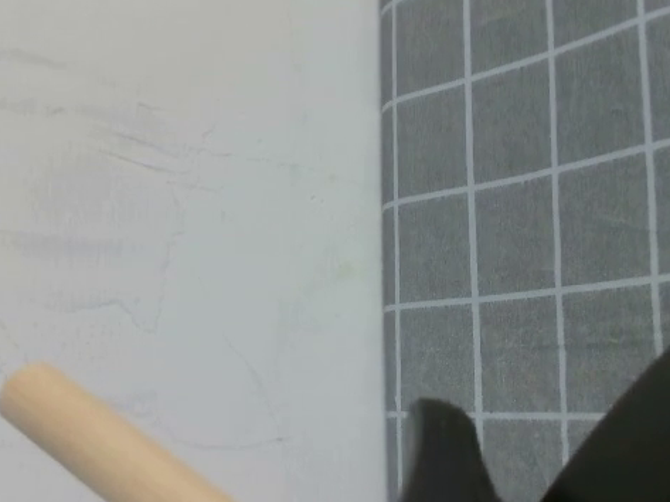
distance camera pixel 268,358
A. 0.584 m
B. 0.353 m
B. 0.353 m
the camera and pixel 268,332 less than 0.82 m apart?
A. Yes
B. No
A. Yes
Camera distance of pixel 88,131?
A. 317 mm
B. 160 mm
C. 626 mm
A. 317 mm
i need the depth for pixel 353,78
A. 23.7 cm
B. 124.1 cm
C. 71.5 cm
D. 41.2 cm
D. 41.2 cm
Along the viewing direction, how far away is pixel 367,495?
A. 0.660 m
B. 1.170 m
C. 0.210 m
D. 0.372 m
D. 0.372 m
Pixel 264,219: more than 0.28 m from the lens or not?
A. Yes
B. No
A. Yes
